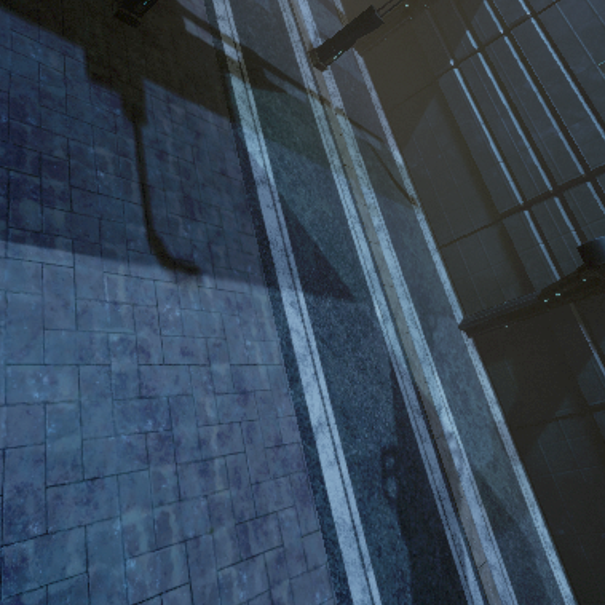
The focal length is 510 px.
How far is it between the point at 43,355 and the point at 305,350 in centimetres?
493

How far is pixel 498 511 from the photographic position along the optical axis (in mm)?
13541

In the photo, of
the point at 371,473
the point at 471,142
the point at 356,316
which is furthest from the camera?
the point at 471,142

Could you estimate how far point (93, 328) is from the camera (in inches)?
252

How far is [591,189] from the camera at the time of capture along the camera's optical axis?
14989mm

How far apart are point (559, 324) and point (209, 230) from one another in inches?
444

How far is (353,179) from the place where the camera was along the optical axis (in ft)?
47.6

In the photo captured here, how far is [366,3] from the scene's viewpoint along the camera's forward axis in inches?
809

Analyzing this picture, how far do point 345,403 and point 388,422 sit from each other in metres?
1.45

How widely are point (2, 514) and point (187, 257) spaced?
13.8 ft

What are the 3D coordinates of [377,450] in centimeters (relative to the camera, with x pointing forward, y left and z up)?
(1039, -140, -272)

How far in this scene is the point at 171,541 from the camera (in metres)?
6.36

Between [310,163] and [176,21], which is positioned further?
[310,163]

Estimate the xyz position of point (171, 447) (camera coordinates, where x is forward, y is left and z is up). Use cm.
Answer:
(676, 167, -177)

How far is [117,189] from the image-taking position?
293 inches

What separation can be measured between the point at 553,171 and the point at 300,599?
13.7 m

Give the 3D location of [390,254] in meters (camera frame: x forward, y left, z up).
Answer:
(14.50, -2.45, 1.44)

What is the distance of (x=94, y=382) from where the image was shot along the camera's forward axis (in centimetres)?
620

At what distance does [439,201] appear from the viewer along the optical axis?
18.0 meters

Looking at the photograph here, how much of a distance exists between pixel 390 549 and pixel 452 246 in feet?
35.2

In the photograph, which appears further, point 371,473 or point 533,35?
point 533,35

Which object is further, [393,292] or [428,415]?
[393,292]

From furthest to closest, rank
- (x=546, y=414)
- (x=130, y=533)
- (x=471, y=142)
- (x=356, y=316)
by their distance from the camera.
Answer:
(x=471, y=142), (x=546, y=414), (x=356, y=316), (x=130, y=533)
